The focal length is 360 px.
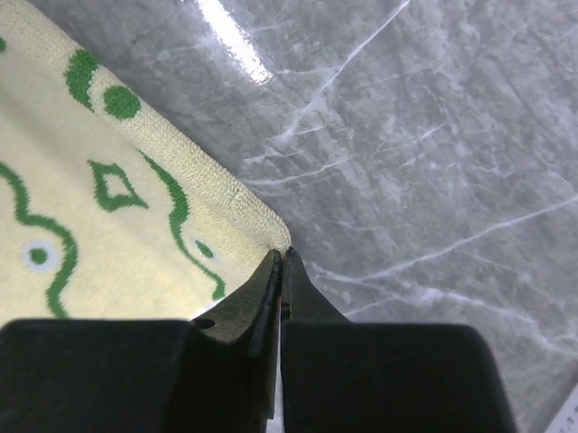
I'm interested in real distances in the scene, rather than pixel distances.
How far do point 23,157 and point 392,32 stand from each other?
0.709ft

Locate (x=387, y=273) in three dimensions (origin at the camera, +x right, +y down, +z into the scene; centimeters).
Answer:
(6.0, 3.8, 23.2)

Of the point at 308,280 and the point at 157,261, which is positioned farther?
the point at 157,261

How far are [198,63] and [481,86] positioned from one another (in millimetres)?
165

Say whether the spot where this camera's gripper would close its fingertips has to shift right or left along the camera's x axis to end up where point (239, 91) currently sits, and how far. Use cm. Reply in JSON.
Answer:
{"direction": "left", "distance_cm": 2.7}

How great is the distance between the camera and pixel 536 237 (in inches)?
9.08

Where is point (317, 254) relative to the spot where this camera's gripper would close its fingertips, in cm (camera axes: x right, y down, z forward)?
(1.9, 0.7, 7.7)

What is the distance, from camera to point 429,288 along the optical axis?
235mm

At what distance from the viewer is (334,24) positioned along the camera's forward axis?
0.643 ft

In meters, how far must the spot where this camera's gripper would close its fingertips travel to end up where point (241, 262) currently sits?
0.034

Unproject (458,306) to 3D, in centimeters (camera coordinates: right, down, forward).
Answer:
(11.0, 6.2, 23.9)

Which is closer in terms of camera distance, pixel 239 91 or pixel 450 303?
pixel 239 91

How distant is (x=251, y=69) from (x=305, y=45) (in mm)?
33

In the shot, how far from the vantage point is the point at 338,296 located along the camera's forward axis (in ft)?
0.766

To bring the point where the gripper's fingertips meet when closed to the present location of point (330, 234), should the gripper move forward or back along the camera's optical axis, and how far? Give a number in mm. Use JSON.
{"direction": "forward", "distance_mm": 74}

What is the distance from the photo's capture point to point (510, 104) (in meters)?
0.210

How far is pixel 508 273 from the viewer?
0.773ft

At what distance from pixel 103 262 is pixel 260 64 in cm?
14.4

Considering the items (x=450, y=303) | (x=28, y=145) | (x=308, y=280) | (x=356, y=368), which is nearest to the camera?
(x=356, y=368)

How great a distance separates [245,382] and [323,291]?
181 mm

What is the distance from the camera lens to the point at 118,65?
196 millimetres

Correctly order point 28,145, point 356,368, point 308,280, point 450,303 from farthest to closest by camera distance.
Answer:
point 450,303 → point 28,145 → point 308,280 → point 356,368

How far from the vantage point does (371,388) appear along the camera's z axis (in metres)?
0.030

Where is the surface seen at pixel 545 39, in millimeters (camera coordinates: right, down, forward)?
(144, -102, 203)

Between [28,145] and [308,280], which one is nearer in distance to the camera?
[308,280]

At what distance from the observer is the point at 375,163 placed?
21.5cm
